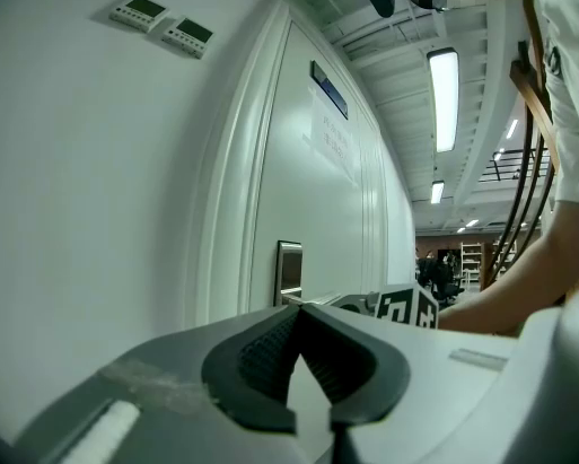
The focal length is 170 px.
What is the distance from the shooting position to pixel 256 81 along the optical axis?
27.1cm

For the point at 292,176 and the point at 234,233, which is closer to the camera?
the point at 234,233

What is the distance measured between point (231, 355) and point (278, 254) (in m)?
0.293

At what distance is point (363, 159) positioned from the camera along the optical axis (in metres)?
0.775

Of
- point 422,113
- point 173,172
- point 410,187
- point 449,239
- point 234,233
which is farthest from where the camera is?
point 449,239

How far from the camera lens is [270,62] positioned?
0.980 ft

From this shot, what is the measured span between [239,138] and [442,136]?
1.843 metres

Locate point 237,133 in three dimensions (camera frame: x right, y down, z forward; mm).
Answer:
(-87, -160, 247)

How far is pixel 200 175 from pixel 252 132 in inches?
5.19

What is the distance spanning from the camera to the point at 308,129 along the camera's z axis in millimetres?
433

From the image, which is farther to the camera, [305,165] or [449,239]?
[449,239]

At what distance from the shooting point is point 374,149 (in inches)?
37.09

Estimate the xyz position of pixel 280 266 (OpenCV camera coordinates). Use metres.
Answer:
(-0.018, 0.072, 0.346)

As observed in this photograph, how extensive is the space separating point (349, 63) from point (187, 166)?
4.358 ft

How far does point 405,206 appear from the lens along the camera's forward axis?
221.1cm

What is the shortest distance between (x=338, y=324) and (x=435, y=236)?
6.571m

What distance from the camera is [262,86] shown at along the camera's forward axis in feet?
0.947

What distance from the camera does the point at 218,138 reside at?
223mm

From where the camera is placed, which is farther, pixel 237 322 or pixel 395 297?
pixel 395 297

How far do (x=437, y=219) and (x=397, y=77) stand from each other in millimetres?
4590

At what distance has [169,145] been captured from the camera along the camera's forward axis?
0.186m

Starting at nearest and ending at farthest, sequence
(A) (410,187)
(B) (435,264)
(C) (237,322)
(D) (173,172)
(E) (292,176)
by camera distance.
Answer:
(C) (237,322), (D) (173,172), (E) (292,176), (B) (435,264), (A) (410,187)

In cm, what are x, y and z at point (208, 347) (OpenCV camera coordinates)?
(-3.2, 4.6, 5.8)
